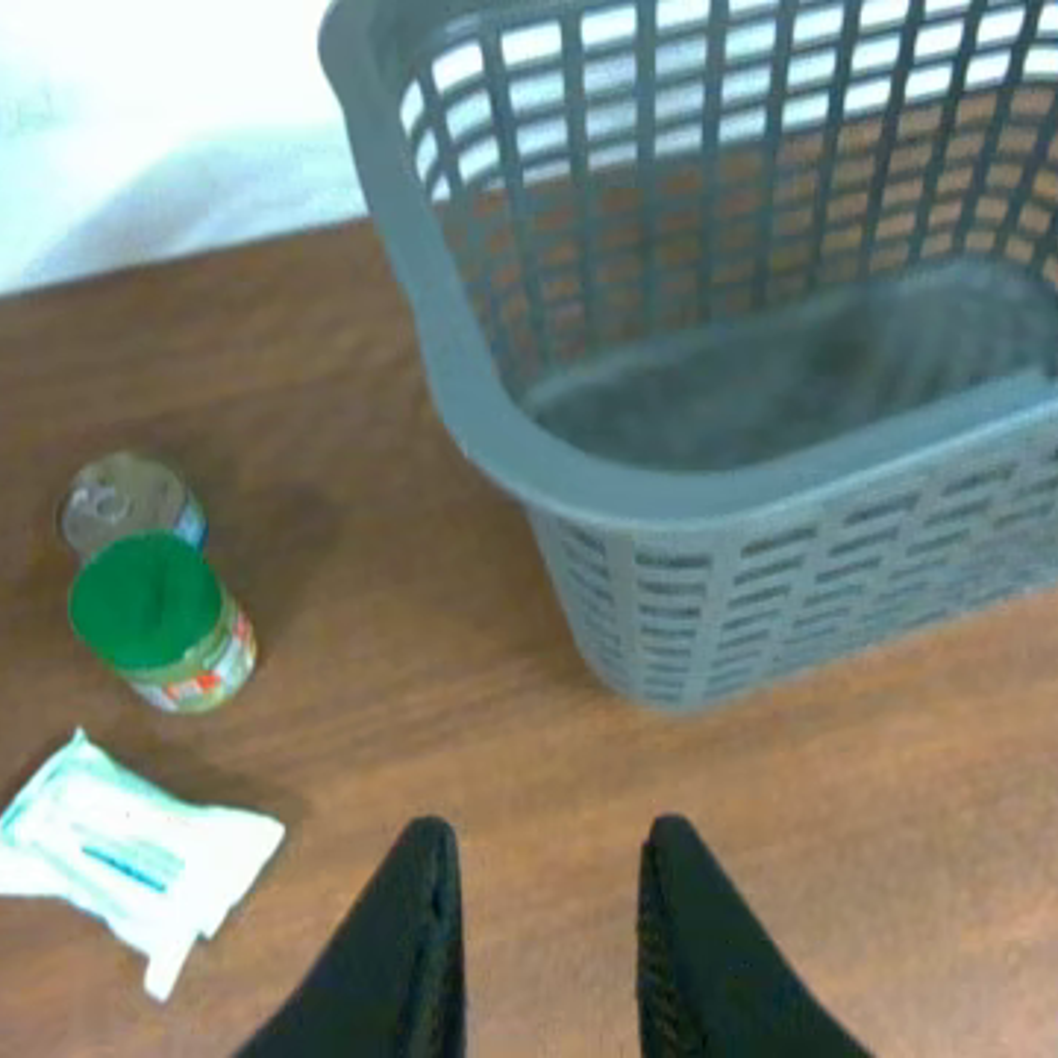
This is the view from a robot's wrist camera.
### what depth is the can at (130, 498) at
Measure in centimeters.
54.3 cm

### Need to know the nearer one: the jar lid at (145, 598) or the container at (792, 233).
The jar lid

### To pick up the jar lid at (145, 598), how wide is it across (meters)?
0.065 m

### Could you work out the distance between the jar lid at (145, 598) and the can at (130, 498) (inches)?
4.6 in

